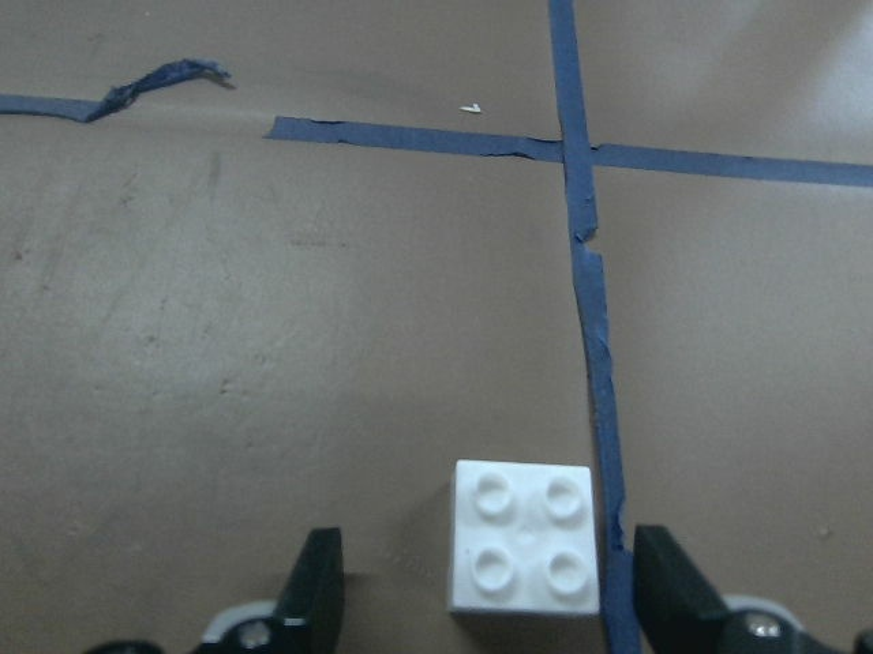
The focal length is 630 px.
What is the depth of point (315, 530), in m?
0.151
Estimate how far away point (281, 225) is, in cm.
19.6
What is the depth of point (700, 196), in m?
0.216
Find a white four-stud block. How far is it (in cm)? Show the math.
Position in the image: (525, 551)
Edge pixels: (523, 612), (528, 463)
Size in the image = sqrt((528 - 523)^2 + (612 - 463)^2) = 149 px
Actual size: about 3.2 cm
Distance = focal length * actual size / size in the image = 630 * 3.2 / 149 = 13.5 cm
